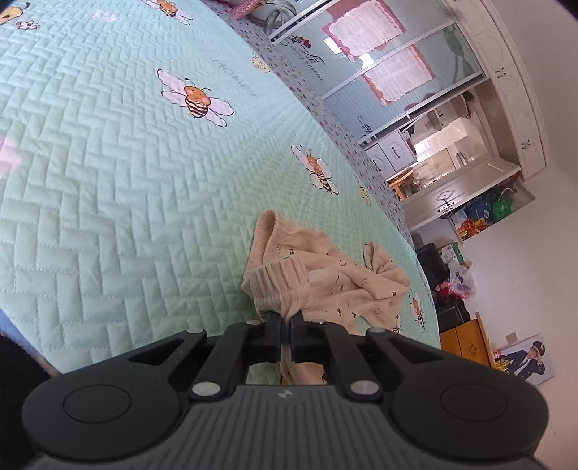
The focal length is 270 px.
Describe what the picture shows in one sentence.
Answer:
A black gripper holds a crumpled beige-pink cloth over a pale mint quilted cover decorated with bees and flowers, with white furniture and cluttered shelves in the background.
Q: distance between the wooden cabinet seen at 466,336 and the mint quilted bedspread seen at 108,180?
Answer:
Around 177.3cm, point to point.
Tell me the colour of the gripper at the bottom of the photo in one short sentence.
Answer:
The gripper is black.
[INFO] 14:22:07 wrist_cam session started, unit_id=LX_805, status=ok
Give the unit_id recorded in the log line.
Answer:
LX_805
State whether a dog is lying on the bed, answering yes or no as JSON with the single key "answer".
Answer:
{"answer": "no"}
How far from the camera would you say the mint quilted bedspread seen at 108,180 is?
Answer:
I'd say 17.6cm.
Find out if the wooden cabinet seen at 466,336 is farther than 200cm from the camera
(Y/N)
Answer:
N.
